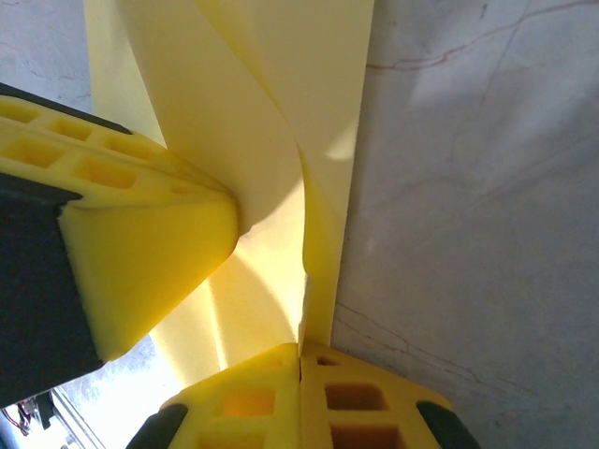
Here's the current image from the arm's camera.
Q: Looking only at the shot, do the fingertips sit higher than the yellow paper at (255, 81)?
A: No.
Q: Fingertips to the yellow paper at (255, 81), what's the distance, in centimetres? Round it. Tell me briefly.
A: The Euclidean distance from the gripper fingertips to the yellow paper at (255, 81) is 7 centimeters.
